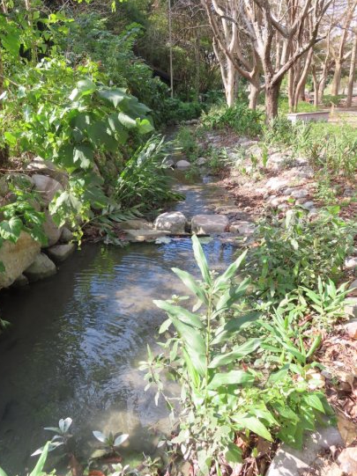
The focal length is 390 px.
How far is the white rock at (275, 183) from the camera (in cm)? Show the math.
Opposite edges: (265, 183), (288, 185)
Physical size ~ 35.7 cm
Apparent size = sqrt((288 - 265)**2 + (185 - 183)**2) = 23 px
Depth = focal length * physical size / apparent size = 390 * 35.7 / 23 = 605.3 cm
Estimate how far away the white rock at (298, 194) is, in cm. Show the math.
Opposite edges: (290, 195), (309, 193)
Physical size ~ 26.0 cm
Apparent size = sqrt((309 - 290)**2 + (195 - 193)**2) = 19 px
Depth = focal length * physical size / apparent size = 390 * 26.0 / 19 = 533.7 cm
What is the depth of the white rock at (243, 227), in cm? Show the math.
Opposite edges: (228, 226), (254, 230)
Physical size ~ 33.0 cm
Apparent size = sqrt((254 - 228)**2 + (230 - 226)**2) = 26 px
Depth = focal length * physical size / apparent size = 390 * 33.0 / 26 = 495.0 cm
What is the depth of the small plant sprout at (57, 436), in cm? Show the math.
Opposite edges: (30, 456), (72, 419)
Physical size ~ 29.8 cm
Apparent size = sqrt((72 - 30)**2 + (456 - 419)**2) = 56 px
Depth = focal length * physical size / apparent size = 390 * 29.8 / 56 = 207.5 cm
